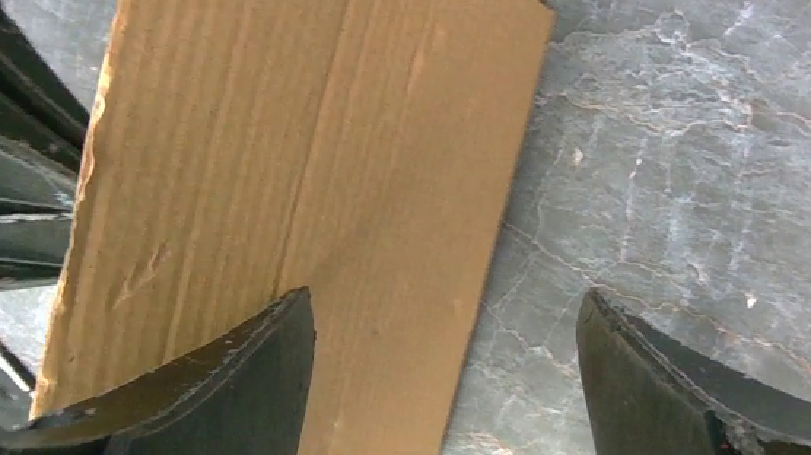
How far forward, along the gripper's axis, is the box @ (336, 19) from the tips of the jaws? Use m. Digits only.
0.039
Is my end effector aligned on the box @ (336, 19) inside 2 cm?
no
